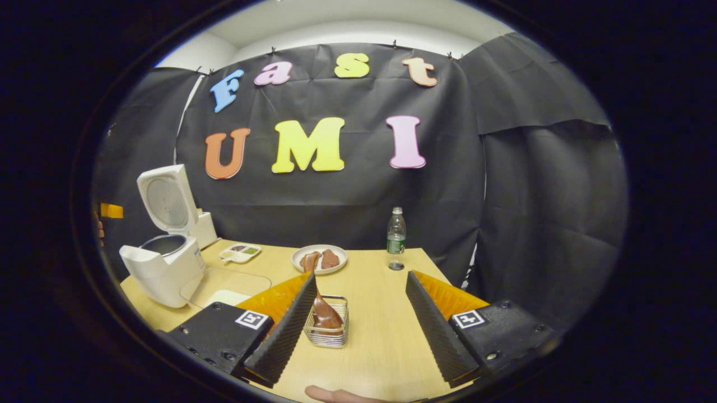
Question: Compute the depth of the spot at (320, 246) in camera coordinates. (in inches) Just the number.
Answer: 26

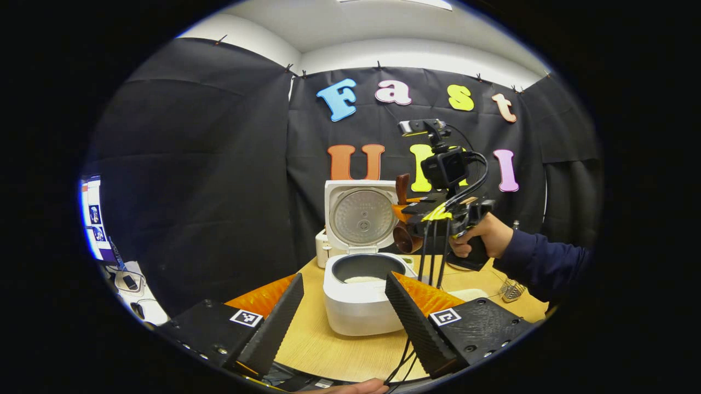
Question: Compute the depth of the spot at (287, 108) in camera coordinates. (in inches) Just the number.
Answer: 35

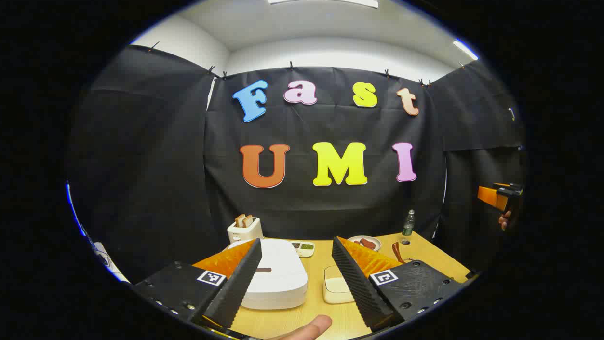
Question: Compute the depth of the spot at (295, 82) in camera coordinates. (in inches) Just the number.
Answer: 36

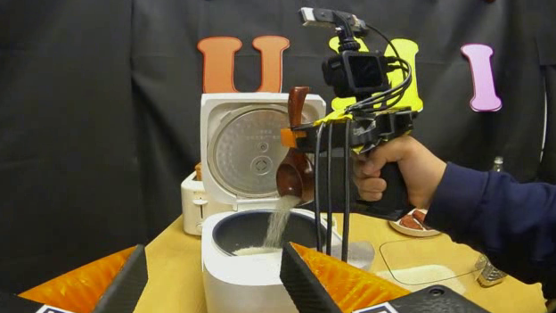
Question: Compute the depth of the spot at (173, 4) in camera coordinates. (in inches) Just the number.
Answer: 33

